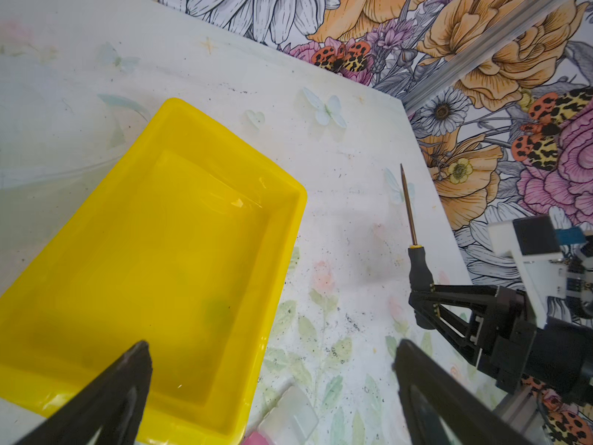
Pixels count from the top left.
### What's the z-distance of pixel (103, 294) from the camera (cm)?
21.2 centimetres

### What's the z-distance of pixel (357, 138) from the camera (cm)?
54.8 centimetres

### What's the z-distance of pixel (68, 305) from the camera (cm)?
19.5 centimetres

